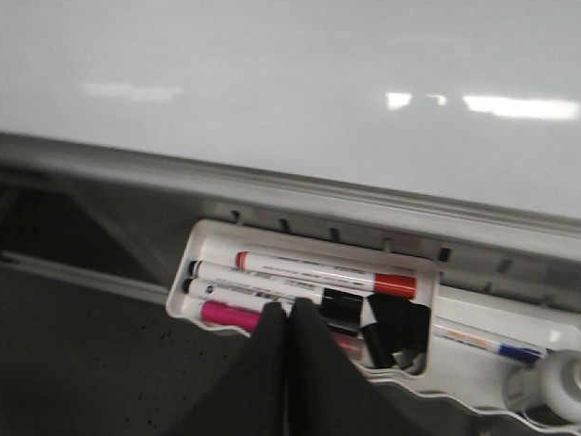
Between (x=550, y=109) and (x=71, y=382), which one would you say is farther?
(x=71, y=382)

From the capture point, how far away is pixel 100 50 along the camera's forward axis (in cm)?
23.0

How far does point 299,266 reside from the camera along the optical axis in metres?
0.367

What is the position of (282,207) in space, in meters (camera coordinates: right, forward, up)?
(-0.004, 0.226, 0.005)

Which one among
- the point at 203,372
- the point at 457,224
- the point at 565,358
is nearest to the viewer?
the point at 457,224

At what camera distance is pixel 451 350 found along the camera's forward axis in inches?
14.31

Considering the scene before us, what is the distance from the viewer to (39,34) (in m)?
0.237

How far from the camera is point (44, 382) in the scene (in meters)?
1.109

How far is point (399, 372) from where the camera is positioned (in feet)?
1.061

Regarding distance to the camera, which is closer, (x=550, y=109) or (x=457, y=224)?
(x=550, y=109)

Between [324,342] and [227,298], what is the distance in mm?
280

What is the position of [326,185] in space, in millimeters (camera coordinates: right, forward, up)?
(17, 218, 16)

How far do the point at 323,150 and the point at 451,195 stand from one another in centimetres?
6.0

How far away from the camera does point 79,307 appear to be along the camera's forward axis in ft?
3.859

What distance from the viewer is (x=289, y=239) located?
1.222 ft

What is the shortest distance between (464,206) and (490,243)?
1.9 cm

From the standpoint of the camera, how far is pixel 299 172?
0.723 ft

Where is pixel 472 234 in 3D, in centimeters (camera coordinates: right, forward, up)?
(7.9, 20.2, -0.7)

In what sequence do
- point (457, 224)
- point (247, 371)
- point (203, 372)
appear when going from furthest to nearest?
point (203, 372) → point (457, 224) → point (247, 371)

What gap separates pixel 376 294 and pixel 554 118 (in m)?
0.202

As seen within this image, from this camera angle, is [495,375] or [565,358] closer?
[565,358]

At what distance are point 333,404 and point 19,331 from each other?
1.330 metres

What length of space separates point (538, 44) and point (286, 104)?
10.3 cm
